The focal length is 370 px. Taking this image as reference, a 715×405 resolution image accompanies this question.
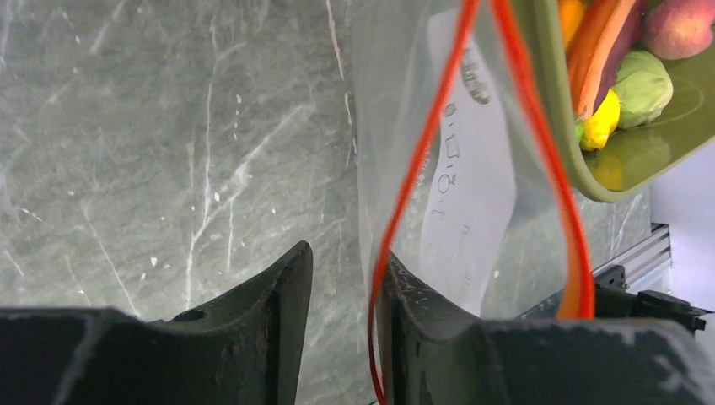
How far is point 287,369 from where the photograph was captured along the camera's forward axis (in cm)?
9.5

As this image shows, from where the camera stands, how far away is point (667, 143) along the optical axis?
0.39 metres

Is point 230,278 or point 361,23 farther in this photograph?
point 361,23

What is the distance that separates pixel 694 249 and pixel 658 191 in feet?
0.40

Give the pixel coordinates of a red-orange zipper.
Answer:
(552, 173)

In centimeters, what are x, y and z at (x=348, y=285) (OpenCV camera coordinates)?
(-0.8, 8.0, 36.1)

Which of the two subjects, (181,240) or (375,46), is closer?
(181,240)

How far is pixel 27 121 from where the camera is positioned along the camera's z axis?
0.772ft

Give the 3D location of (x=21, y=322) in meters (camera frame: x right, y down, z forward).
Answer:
(-0.032, 0.011, 0.034)

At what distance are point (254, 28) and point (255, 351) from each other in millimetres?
301

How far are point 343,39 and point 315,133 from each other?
9.5cm

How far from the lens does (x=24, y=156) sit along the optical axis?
23.5cm

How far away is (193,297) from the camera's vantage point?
0.29m

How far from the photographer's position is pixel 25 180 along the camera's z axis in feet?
0.78

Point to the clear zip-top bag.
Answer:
(472,169)

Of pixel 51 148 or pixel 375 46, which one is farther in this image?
pixel 375 46

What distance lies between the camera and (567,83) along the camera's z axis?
23.9 centimetres

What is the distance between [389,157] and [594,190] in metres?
0.18

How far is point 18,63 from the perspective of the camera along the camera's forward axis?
0.760ft
